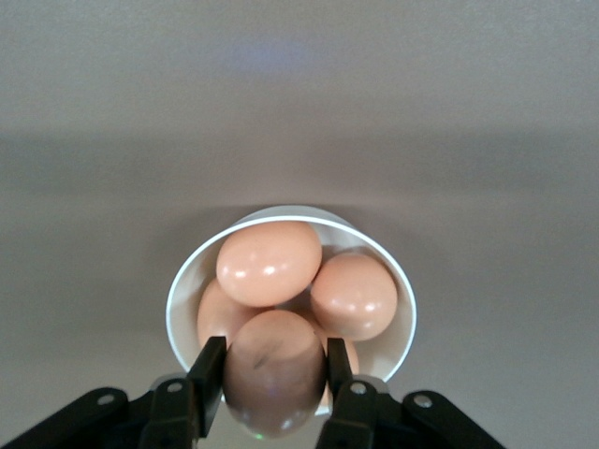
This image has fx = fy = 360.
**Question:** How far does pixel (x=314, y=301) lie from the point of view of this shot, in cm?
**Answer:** approximately 17.5 cm

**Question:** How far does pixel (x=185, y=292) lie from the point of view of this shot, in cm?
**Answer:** approximately 17.9 cm

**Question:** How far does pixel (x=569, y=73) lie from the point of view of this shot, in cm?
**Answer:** approximately 17.0 cm

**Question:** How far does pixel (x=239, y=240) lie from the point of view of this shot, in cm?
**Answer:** approximately 16.3 cm

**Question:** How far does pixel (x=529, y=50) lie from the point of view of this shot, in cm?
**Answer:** approximately 16.6 cm

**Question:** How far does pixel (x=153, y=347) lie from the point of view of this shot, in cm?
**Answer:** approximately 23.5 cm

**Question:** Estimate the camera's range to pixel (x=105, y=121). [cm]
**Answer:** approximately 17.7 cm

